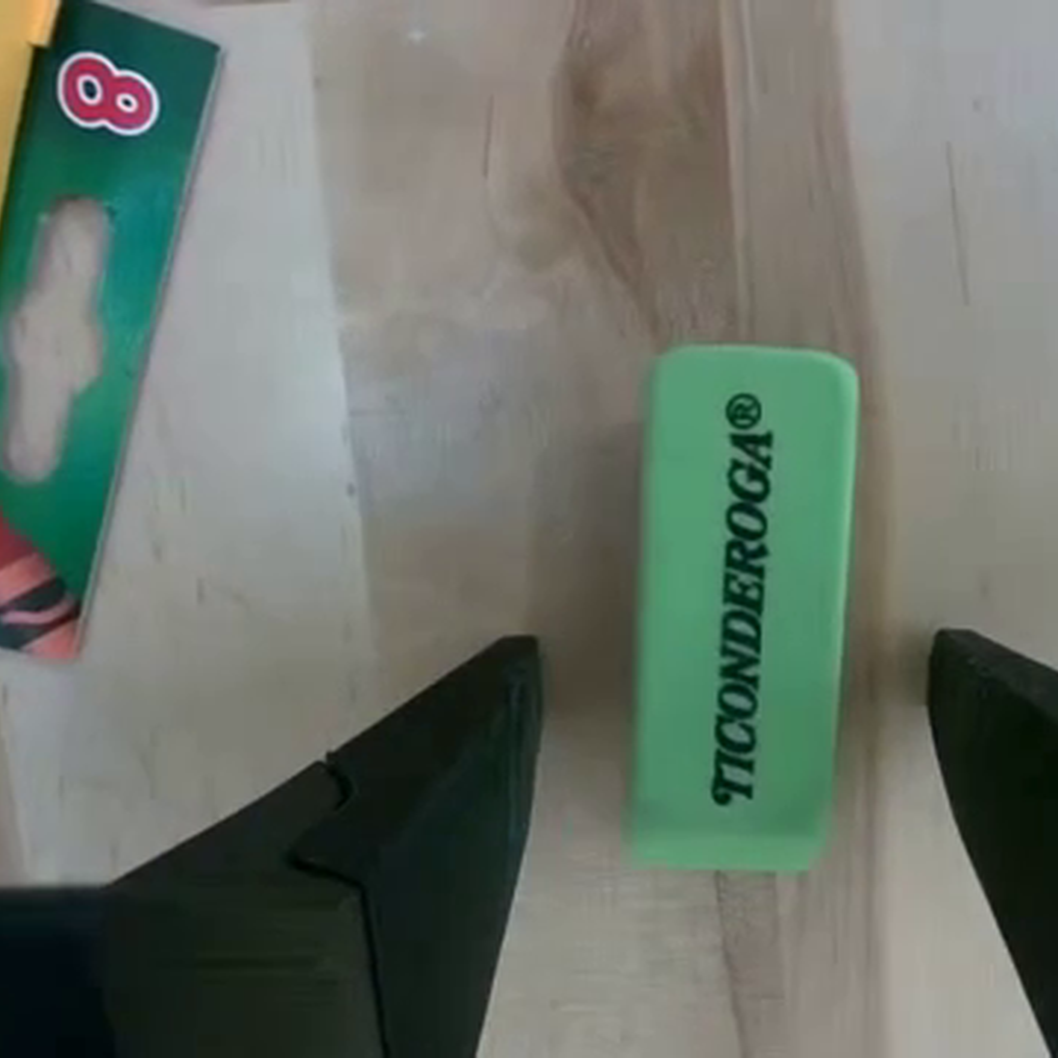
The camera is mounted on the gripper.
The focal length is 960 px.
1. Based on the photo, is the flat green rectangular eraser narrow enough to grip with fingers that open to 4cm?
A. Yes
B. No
A
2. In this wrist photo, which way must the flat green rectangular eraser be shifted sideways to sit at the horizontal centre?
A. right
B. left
B
